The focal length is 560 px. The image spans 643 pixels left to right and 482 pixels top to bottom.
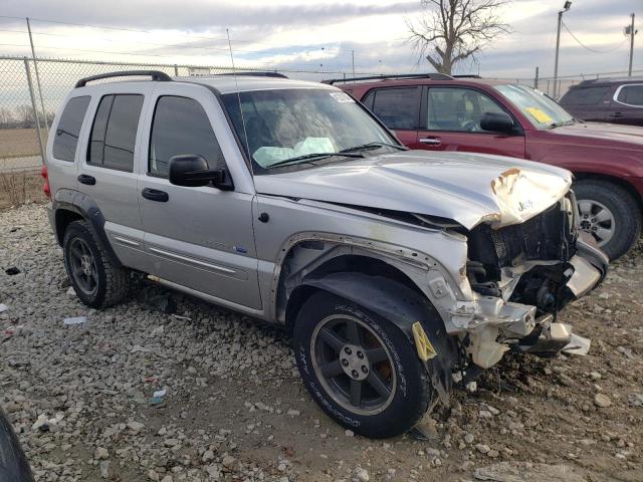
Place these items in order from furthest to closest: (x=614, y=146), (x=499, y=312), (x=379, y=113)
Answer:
(x=379, y=113) > (x=614, y=146) > (x=499, y=312)

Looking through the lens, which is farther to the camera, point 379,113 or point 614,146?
point 379,113

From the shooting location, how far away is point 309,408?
3.42 meters

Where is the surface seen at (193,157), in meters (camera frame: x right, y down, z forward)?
(-0.76, -0.50, 3.31)

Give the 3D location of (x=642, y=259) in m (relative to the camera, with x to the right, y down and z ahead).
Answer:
(3.57, 0.21, 6.18)

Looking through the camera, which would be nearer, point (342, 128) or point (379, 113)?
point (342, 128)

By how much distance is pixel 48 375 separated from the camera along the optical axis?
3973 mm

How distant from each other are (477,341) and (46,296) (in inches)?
177

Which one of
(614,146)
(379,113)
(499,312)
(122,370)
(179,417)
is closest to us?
(499,312)

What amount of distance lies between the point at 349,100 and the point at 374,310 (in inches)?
90.6

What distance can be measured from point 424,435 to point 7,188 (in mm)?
10240

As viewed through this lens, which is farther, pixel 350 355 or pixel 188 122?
pixel 188 122

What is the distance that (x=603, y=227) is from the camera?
5.90 metres

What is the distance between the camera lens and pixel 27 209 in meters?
9.89

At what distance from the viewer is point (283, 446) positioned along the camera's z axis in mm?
3072

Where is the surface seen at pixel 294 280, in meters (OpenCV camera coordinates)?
(-0.16, 0.24, 3.35)

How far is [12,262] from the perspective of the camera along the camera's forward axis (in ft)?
21.9

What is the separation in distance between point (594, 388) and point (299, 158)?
7.82 ft

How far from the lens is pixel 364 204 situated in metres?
2.91

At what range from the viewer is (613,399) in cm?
341

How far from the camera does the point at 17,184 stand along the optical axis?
1124 cm

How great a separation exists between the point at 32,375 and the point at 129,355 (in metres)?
0.66

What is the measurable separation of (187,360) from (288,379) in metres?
0.84
